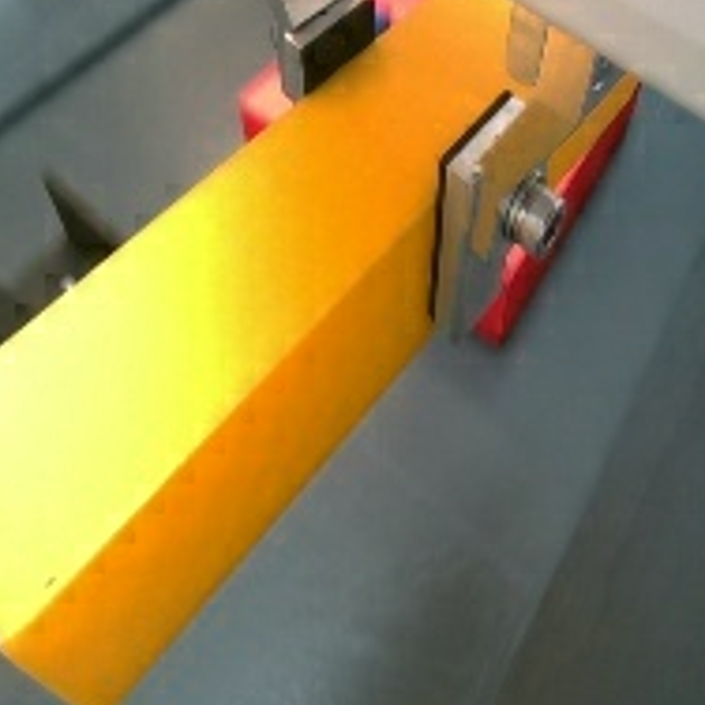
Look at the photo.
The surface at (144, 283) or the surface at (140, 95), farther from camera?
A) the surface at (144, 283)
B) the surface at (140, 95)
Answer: B
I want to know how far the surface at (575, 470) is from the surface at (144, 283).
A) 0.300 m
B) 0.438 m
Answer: A
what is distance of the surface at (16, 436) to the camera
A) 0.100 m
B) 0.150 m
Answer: A
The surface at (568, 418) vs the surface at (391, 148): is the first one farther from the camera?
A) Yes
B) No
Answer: A
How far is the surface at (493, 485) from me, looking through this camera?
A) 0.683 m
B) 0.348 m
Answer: B
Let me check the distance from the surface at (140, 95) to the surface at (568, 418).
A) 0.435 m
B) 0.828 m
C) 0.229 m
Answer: A
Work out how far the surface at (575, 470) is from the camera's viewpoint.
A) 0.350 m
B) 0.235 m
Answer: A
